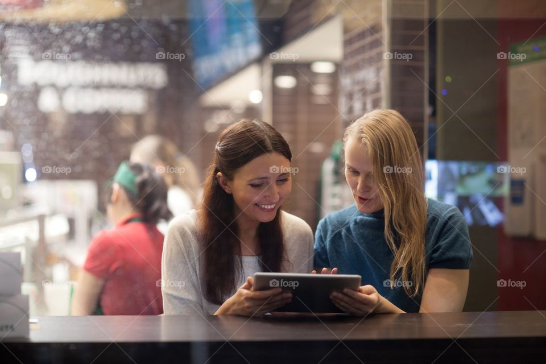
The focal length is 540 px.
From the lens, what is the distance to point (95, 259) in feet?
7.44

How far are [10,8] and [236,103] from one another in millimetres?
2209

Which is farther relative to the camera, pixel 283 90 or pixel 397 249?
pixel 283 90

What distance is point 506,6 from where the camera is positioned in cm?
266

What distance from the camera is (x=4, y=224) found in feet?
8.90

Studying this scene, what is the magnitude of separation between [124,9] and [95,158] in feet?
3.78

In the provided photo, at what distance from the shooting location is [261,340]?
4.07ft

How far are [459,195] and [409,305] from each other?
112 cm

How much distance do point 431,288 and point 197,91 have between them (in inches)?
134

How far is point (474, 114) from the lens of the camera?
264cm

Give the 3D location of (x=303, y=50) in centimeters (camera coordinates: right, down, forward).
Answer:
(24, -102, 419)

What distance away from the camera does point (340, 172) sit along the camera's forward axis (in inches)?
146

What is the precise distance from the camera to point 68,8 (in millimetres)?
3406

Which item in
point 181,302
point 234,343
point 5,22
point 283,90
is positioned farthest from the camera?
point 283,90

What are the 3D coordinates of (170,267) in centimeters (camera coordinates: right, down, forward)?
(-33, 28, 176)

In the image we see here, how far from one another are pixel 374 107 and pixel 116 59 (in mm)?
2126

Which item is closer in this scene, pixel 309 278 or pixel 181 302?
pixel 309 278

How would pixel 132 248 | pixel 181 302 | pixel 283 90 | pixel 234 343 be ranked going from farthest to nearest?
pixel 283 90 > pixel 132 248 > pixel 181 302 > pixel 234 343

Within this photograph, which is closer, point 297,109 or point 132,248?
point 132,248

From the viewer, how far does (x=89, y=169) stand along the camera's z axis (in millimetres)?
3984

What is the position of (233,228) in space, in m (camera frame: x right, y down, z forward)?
(-0.14, 0.16, 1.88)

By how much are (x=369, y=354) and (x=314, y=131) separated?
349 centimetres

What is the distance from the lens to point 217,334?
1.29 m
